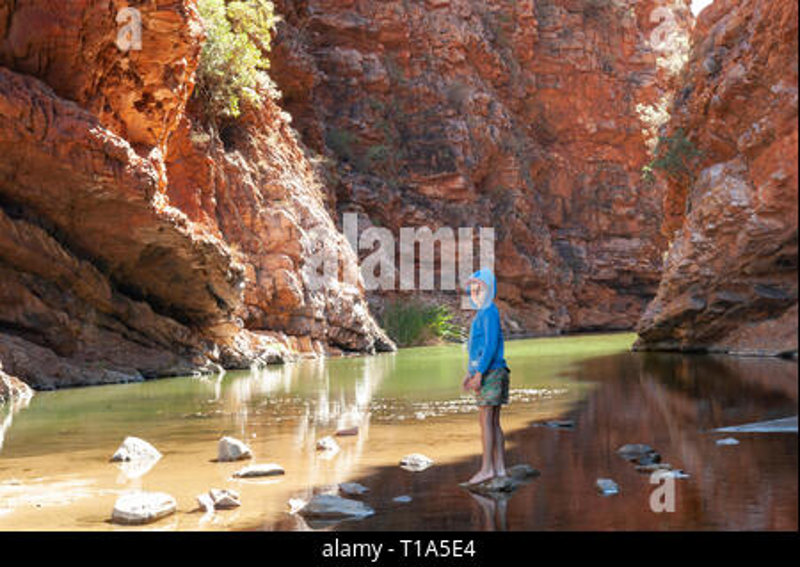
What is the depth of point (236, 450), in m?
7.018
